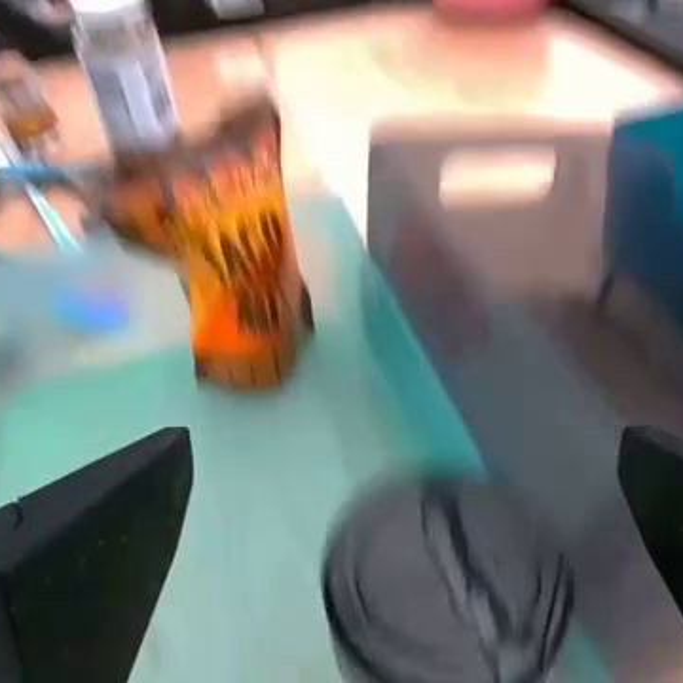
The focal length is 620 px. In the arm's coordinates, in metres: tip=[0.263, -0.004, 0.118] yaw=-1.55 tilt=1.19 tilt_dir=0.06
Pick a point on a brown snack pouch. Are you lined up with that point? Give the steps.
Brown snack pouch: at (196, 207)
Going straight down, the gripper lands: below the picture
Error right in the picture ≈ -0.065 m
Error up in the picture ≈ 0.126 m
Picture right, in the arm's axes = (cos(yaw), sin(yaw)) = (cos(-1.55), sin(-1.55)) = (0.021, -1.000)
Picture up, in the arm's axes = (-sin(yaw), cos(yaw)) = (1.000, 0.021)
Move = error right * picture right + error up * picture up = -0.065 * (0.021, -1.000) + 0.126 * (1.000, 0.021) = (0.125, 0.068) m
Target = tip + move = (0.263, -0.004) + (0.125, 0.068) = (0.388, 0.064) m
Length of the move = sqrt(0.125^2 + 0.068^2) = 0.142 m
Lined up (within 0.02 m)? 0.142 >= 0.02, so no
